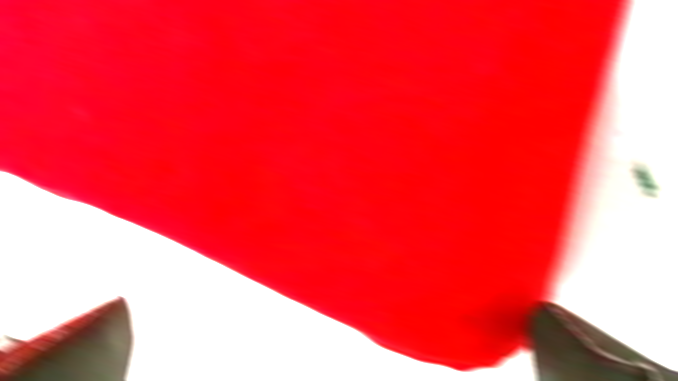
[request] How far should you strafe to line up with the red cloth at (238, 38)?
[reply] 2.3 cm left
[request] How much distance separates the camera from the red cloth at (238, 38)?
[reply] 16.2 cm
